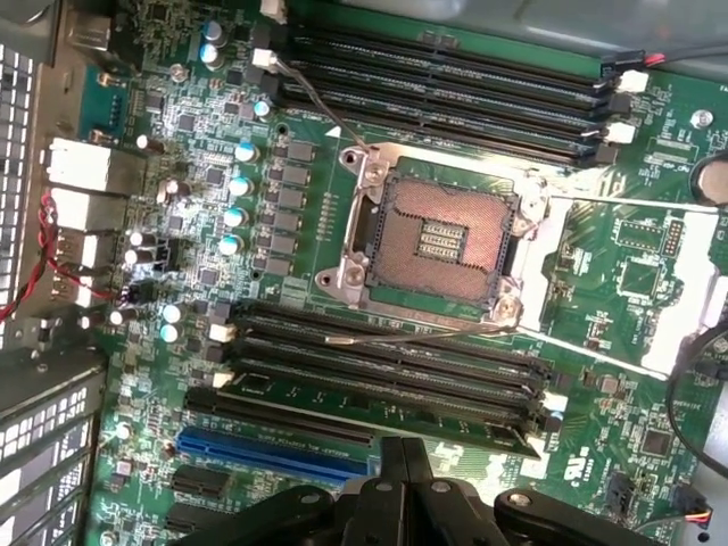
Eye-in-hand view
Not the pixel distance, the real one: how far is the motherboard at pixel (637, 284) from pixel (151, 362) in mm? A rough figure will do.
Around 231 millimetres
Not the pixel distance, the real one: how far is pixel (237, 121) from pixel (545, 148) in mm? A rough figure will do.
Around 137 millimetres
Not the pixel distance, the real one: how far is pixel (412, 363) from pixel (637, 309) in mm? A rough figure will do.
Around 107 millimetres
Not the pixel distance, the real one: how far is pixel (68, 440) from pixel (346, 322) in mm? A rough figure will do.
Around 135 millimetres
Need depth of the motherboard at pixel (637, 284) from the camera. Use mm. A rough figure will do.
Around 203 millimetres
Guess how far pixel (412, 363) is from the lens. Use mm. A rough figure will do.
Around 207 millimetres
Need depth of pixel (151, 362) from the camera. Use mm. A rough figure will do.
Around 215 millimetres
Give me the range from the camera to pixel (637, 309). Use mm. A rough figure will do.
Around 204 millimetres
